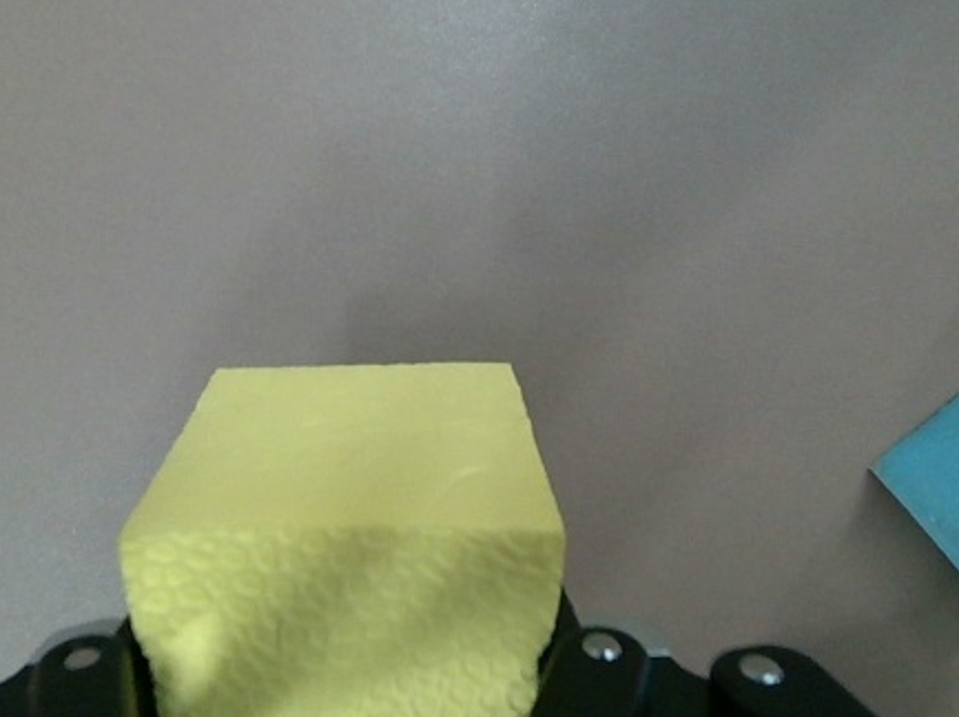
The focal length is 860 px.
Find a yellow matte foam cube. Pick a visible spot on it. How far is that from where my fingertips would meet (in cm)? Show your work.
Where the fingertips would meet: pixel (362, 565), depth ≈ 16.4 cm
Yellow matte foam cube: pixel (342, 547), depth ≈ 11.2 cm
Ahead = object depth - fingertip depth = 11.2 - 16.4 = -5.2 cm
Right of the fingertips ≈ 0.1 cm
Down from the fingertips ≈ -2.1 cm
Distance = √(ahead² + right² + down²) = √((-5.2)² + 0.1² + (-2.1)²) = 5.6 cm
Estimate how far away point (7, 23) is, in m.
0.291
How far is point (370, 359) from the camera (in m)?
0.300
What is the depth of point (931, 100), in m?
0.277
